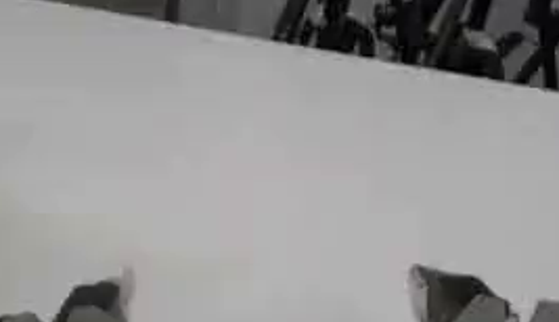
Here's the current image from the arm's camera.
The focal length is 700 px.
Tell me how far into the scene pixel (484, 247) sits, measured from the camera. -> about 40.5 centimetres
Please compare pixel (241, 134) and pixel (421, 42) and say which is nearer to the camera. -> pixel (241, 134)
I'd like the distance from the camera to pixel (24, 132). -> about 43.2 centimetres
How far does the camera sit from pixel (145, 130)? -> about 46.1 centimetres
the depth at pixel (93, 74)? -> about 52.7 centimetres
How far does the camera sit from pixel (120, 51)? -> about 57.4 centimetres
